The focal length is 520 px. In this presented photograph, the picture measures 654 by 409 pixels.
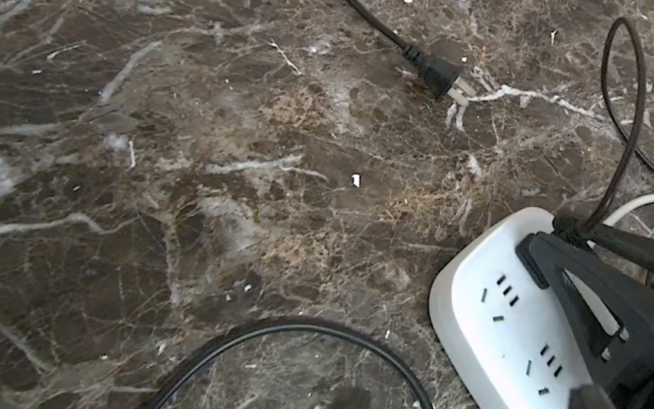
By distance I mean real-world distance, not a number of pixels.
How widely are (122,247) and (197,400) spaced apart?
70 millimetres

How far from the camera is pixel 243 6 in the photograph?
12.48 inches

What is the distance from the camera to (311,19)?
0.328 m

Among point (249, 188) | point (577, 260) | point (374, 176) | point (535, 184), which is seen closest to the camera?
point (577, 260)

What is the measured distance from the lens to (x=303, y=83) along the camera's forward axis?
0.315m

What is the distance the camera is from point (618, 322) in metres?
0.241

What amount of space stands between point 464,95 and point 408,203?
0.297 feet

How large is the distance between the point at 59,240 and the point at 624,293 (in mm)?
247

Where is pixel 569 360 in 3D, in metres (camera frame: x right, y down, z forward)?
(0.133, 0.081, 0.278)

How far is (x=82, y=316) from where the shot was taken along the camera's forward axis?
0.257 m

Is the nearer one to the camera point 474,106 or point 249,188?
point 249,188

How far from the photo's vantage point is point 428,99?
13.31 inches

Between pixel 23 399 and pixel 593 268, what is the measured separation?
239mm

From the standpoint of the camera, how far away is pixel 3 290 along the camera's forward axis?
0.826 ft

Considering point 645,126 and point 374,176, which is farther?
point 645,126

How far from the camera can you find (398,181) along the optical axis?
31.5 cm

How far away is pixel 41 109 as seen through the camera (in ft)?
0.897

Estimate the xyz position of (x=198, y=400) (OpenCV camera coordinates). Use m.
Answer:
(-0.049, 0.075, 0.259)

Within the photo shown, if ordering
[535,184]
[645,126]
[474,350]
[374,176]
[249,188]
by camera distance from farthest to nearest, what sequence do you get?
1. [645,126]
2. [535,184]
3. [374,176]
4. [249,188]
5. [474,350]

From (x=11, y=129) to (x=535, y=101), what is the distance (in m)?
0.306

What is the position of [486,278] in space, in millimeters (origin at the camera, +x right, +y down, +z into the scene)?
(87, 37, 279)

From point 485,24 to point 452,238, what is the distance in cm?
16.5
